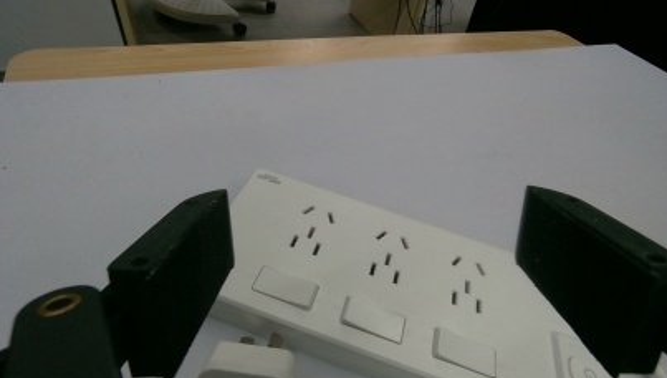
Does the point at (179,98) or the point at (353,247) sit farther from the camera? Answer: point at (179,98)
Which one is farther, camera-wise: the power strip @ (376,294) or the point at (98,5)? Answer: point at (98,5)
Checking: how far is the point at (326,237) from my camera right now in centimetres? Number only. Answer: 19.7
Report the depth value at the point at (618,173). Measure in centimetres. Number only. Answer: 33.1
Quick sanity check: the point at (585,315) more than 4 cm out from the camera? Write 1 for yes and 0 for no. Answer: 1
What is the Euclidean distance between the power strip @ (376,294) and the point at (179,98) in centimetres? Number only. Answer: 23.4
